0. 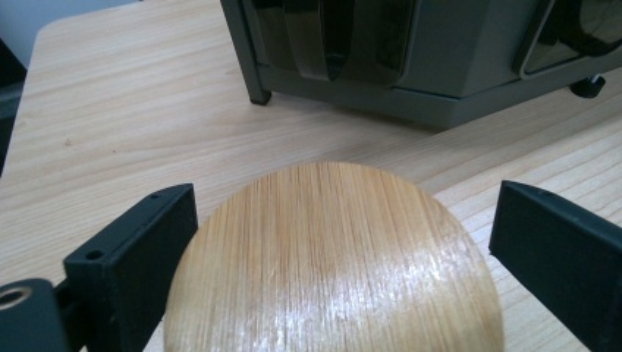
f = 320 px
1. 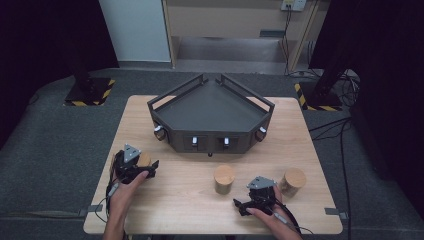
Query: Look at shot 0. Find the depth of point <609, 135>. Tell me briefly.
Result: Estimated at 7.3 inches.
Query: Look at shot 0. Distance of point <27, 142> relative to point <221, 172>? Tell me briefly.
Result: ~6.1 inches
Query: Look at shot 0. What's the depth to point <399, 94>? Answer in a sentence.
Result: Point <399, 94> sits about 7.2 inches away.
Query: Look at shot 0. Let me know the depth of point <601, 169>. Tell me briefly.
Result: Maybe 6.7 inches.
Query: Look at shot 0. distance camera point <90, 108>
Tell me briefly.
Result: Looks like 9.5 inches.
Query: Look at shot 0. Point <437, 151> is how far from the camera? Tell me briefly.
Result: About 7.3 inches from the camera.
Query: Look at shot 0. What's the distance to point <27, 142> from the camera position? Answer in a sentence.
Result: The camera is 8.8 inches from point <27, 142>.
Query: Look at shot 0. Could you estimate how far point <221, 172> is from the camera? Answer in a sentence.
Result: The camera is 7.3 inches from point <221, 172>.
